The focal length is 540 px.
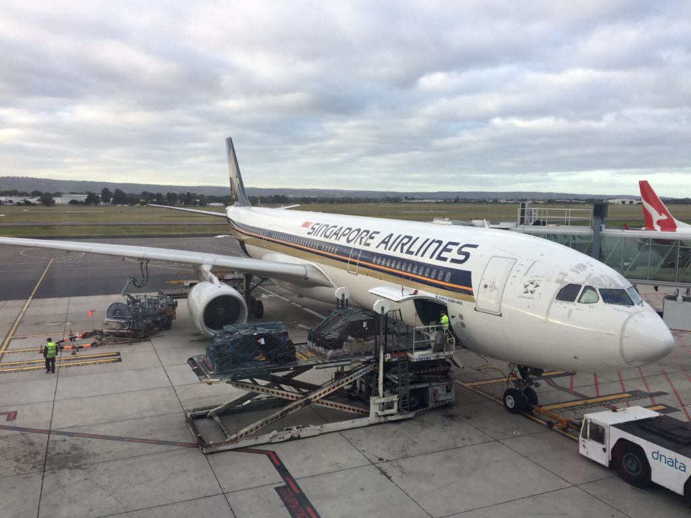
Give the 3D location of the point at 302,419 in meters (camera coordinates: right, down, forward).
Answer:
(-1.06, 3.98, 13.41)

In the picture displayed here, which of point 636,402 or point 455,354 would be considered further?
point 455,354

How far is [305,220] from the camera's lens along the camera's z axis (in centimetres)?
2483

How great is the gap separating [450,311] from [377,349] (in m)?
2.07

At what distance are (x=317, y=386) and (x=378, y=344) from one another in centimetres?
216

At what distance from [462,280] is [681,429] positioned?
535 cm

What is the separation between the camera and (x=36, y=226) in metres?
65.7

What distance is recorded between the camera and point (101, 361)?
17969 millimetres

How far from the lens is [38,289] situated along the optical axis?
3319 centimetres

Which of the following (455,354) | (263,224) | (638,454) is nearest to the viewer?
(638,454)

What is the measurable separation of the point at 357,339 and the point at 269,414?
9.71ft

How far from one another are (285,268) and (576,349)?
1241 cm

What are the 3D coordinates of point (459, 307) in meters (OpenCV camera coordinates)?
(2.77, 1.19, 13.21)

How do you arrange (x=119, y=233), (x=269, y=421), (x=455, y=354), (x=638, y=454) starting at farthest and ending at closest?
(x=119, y=233)
(x=455, y=354)
(x=269, y=421)
(x=638, y=454)

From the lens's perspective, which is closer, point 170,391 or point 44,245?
point 170,391

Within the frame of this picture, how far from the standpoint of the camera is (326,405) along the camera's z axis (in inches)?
516

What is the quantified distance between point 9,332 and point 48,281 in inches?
608

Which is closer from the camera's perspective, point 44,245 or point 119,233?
point 44,245

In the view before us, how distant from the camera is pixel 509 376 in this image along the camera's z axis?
1381 cm

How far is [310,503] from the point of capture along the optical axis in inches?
372

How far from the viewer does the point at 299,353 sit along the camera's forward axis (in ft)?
42.7

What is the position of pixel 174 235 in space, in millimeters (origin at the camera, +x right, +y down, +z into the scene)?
(-21649, -2946, 68625)

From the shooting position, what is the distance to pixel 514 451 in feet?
38.2
